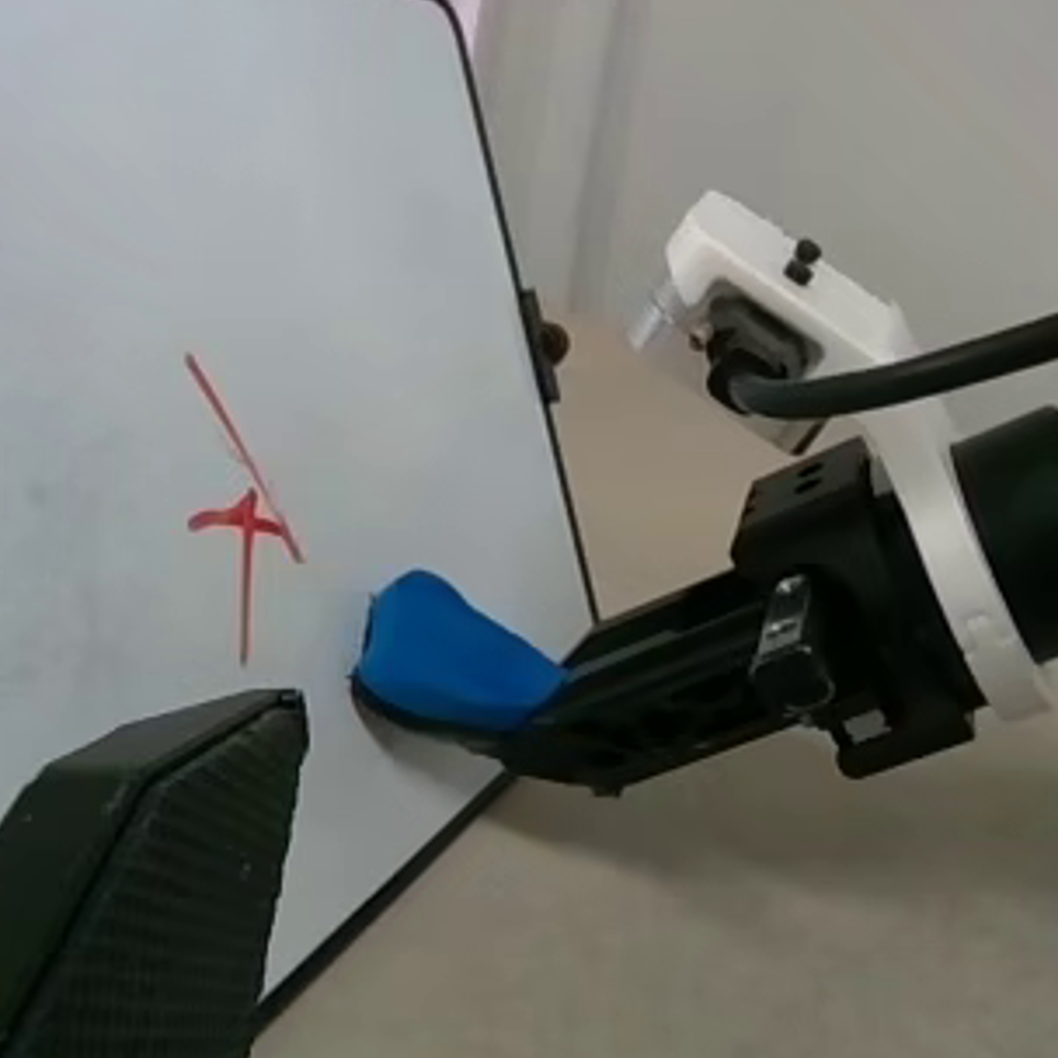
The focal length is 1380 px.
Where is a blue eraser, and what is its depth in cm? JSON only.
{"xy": [443, 662], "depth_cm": 29.0}
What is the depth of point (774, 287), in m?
0.238
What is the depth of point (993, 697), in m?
0.258
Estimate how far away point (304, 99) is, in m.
0.286
